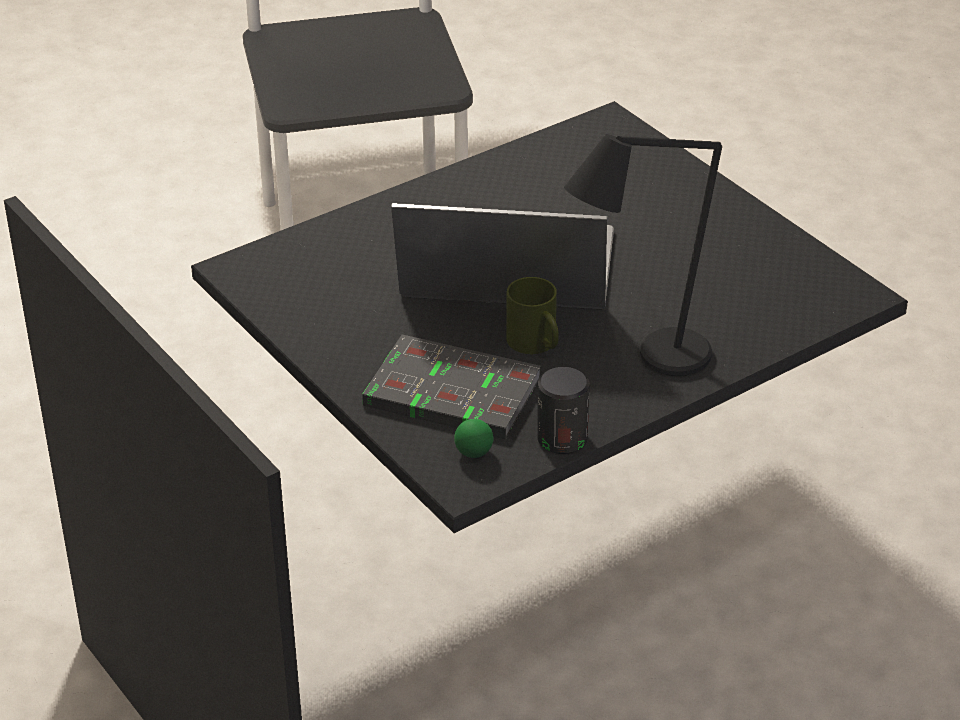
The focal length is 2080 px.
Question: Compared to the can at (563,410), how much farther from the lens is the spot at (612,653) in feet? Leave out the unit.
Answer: 2.4

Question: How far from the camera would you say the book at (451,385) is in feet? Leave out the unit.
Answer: 10.2

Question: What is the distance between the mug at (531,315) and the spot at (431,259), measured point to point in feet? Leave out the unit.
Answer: 0.7

